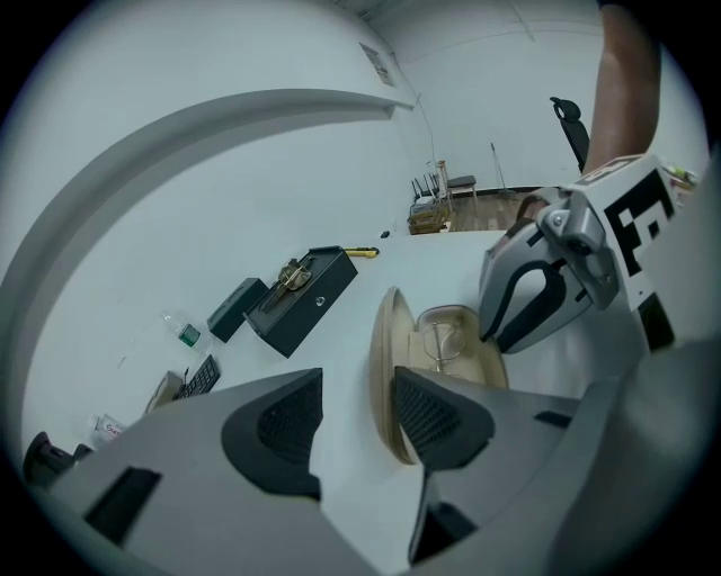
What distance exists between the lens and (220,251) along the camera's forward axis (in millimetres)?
533

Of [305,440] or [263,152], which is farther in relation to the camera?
[263,152]

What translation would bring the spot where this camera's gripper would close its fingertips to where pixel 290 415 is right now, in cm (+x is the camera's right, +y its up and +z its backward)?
(-3.9, -0.3, 4.9)

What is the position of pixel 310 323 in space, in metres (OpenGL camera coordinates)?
(-0.101, -0.073, -0.324)

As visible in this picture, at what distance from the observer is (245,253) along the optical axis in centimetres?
60.9

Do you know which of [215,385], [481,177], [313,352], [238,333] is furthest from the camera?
[481,177]

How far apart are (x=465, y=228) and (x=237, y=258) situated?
79.08 inches

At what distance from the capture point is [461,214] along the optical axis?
6.187 feet

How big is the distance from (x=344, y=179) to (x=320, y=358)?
1092 millimetres

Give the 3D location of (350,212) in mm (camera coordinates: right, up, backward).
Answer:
(-70, 493, -1061)

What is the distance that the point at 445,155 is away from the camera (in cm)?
189.3

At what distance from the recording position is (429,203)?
1572 millimetres

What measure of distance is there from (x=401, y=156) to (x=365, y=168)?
0.781 meters

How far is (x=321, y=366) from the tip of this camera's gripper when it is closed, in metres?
0.180

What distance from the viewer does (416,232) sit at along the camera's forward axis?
1706mm

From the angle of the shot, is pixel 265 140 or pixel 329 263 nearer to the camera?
pixel 329 263

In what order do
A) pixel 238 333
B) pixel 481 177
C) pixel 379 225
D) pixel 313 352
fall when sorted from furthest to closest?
pixel 481 177 → pixel 379 225 → pixel 238 333 → pixel 313 352

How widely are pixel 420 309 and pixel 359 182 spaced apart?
1.162 meters

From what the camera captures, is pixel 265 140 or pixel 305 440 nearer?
pixel 305 440

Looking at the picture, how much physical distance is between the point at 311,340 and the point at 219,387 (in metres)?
0.302

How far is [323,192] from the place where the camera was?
885 mm

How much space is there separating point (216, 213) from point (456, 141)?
276.4 centimetres

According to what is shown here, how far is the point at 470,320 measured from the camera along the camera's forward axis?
184 mm

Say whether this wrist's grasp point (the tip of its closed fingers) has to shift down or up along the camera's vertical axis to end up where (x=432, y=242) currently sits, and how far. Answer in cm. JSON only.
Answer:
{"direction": "up", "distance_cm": 15.7}

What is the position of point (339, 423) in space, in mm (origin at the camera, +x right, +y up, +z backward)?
(-27, -171, -178)

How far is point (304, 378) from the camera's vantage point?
3.18 inches

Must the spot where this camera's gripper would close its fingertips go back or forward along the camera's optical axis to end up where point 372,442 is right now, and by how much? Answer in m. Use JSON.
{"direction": "forward", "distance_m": 0.038}
